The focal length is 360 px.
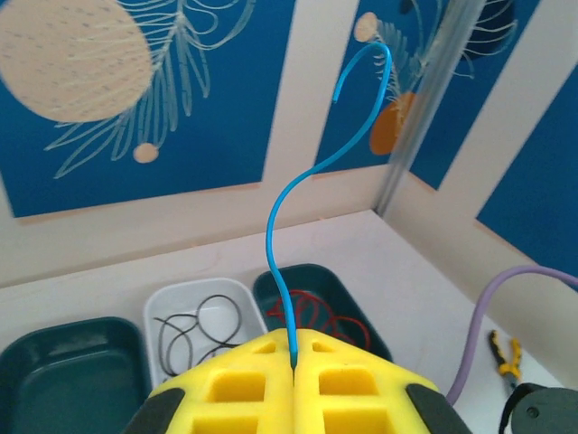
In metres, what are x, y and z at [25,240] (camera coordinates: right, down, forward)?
(-0.406, 0.038, 0.540)

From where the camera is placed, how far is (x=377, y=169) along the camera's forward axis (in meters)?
0.92

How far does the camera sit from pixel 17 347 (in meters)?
0.43

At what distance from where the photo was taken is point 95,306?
22.35 inches

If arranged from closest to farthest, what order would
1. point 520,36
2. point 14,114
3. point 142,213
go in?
point 14,114 < point 142,213 < point 520,36

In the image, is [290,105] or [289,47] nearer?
[289,47]

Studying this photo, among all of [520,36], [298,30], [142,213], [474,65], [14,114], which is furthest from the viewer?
[474,65]

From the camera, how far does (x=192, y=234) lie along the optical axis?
28.16 inches

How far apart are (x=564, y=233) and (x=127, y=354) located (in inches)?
30.66

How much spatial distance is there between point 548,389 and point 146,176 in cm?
56.7

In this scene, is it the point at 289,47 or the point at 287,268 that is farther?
the point at 287,268

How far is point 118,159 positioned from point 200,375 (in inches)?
21.57

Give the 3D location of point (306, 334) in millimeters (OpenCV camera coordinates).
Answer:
(4, 29, 87)

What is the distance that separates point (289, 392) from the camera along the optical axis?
62 millimetres

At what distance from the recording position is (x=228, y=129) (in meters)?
0.61

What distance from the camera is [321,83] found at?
0.66 m

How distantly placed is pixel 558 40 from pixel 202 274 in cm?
76.2

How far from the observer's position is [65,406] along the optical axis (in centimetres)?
44.5

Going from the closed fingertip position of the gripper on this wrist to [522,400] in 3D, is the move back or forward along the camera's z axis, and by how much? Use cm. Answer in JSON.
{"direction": "forward", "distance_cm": 13.4}

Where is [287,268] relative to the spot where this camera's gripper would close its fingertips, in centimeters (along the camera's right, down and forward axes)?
(-0.5, 5.9, 54.3)

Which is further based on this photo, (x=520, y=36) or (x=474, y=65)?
(x=474, y=65)

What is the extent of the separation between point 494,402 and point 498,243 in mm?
326

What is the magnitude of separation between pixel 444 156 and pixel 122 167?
2.257 feet

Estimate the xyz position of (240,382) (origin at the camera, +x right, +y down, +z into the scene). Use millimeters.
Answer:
(-10, 34, 73)

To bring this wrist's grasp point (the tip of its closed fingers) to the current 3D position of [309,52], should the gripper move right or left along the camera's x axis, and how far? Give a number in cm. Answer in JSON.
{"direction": "right", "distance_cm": 3.2}

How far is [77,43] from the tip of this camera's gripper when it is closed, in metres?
0.49

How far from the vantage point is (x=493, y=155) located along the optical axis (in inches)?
29.09
